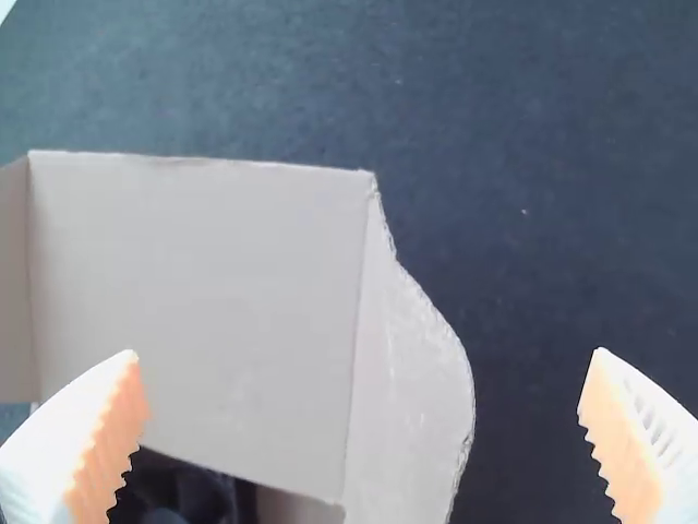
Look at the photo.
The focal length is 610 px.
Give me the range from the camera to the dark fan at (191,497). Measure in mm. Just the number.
286
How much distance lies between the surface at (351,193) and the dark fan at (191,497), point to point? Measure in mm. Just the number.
192
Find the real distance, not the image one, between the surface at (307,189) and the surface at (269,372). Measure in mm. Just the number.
68
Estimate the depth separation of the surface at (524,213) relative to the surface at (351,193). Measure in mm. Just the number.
146
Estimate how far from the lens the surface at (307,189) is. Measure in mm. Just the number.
196
